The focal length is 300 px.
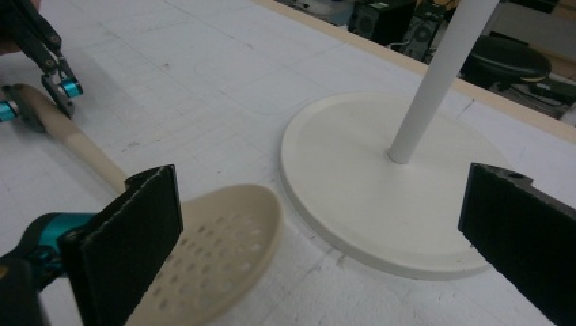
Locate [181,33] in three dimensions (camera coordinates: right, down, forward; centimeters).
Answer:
(-15.4, -18.7, 42.6)

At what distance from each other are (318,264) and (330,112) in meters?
0.158

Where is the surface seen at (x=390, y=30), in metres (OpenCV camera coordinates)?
(0.559, -0.718, 1.598)

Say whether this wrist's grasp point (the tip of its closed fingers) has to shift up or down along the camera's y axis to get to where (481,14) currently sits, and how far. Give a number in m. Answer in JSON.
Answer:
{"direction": "up", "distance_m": 0.091}

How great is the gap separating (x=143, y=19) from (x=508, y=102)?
526 millimetres

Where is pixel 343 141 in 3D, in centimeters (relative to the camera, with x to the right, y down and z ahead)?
(5.0, -1.8, 26.6)

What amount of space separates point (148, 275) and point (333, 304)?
13.5 centimetres

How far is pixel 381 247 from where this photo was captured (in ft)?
0.633

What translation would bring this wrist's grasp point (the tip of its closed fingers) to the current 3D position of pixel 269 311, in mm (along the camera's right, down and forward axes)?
(-19, 80, 59)

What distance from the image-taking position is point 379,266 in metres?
0.192

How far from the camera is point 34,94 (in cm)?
25.4

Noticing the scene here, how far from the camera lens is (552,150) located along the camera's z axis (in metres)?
0.304

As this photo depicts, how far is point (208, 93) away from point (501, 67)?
3.317 ft

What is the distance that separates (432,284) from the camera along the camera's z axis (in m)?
0.191

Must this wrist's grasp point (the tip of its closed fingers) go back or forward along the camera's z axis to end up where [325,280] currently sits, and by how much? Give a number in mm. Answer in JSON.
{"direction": "forward", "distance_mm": 75}

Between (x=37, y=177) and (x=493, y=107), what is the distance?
0.467 metres

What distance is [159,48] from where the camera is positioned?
1.279 ft

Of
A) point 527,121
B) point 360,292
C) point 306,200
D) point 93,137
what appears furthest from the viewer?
point 527,121

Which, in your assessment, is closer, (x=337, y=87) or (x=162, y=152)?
(x=162, y=152)

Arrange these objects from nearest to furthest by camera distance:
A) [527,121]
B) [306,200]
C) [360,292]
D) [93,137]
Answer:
[360,292] < [306,200] < [93,137] < [527,121]

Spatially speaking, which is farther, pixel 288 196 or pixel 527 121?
pixel 527 121

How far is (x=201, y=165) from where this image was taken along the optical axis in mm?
249

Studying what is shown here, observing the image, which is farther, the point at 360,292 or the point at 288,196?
the point at 288,196

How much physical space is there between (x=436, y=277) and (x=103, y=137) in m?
0.287

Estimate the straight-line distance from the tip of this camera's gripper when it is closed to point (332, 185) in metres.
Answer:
0.119

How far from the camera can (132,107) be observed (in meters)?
0.296

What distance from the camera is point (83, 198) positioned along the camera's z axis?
216mm
